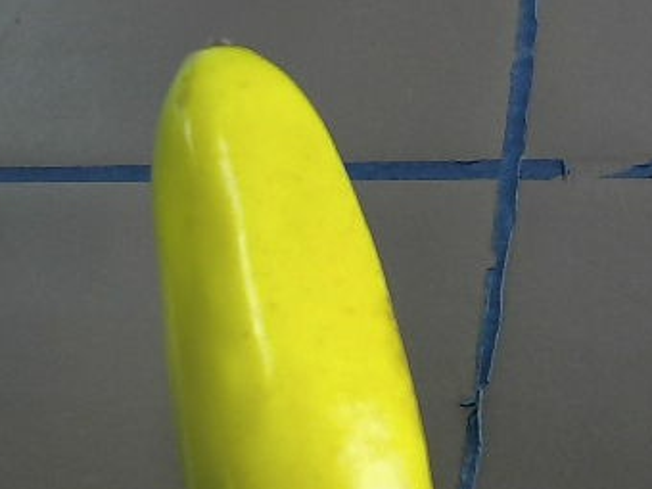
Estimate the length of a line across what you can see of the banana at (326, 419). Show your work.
Real span ≈ 3.6 cm
Endpoints: (180, 439), (416, 408)
Span in pixels = sqrt((416 - 180)^2 + (439 - 408)^2) = 238 px
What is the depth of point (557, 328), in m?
0.38
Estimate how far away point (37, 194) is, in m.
0.52
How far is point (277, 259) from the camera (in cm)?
13.1
